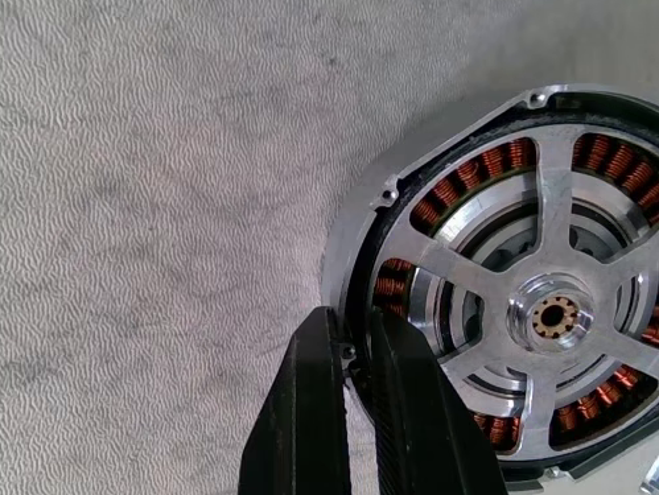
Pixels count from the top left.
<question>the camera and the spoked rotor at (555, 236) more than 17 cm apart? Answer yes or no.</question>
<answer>No</answer>
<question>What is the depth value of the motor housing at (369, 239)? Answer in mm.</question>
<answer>96</answer>
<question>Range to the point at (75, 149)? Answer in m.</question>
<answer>0.107</answer>
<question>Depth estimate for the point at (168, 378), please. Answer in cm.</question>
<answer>12.4</answer>
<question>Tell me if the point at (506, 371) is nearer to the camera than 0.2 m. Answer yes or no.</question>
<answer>Yes</answer>
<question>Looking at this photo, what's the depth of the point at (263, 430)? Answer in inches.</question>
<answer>2.7</answer>
